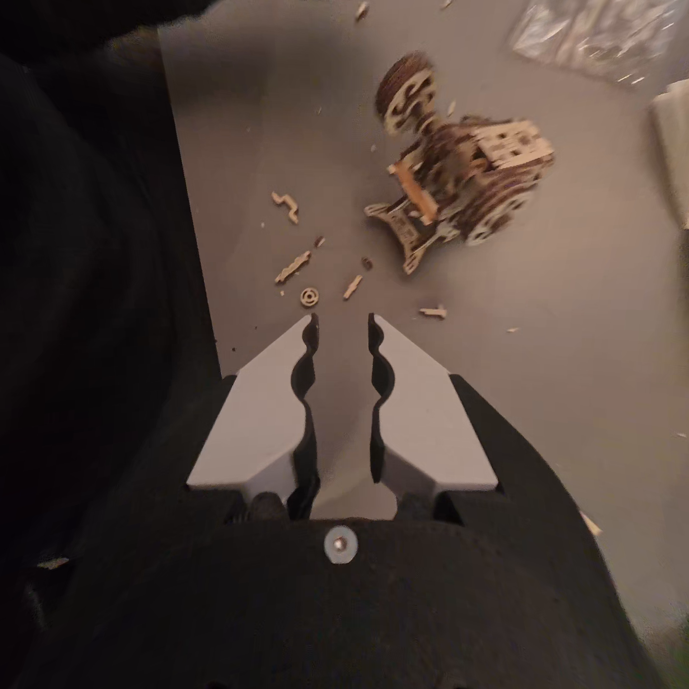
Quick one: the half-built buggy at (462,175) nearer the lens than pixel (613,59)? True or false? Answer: true
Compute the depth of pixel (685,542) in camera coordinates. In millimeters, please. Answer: I'd say 159 millimeters.
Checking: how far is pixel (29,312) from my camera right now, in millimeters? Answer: Approximately 128 millimeters.
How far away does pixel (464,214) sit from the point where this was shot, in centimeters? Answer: Around 13.1 centimeters.
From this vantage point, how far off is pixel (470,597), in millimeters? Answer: The camera is 44 millimeters from pixel (470,597).
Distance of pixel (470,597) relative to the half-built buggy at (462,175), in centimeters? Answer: 15.4 centimeters
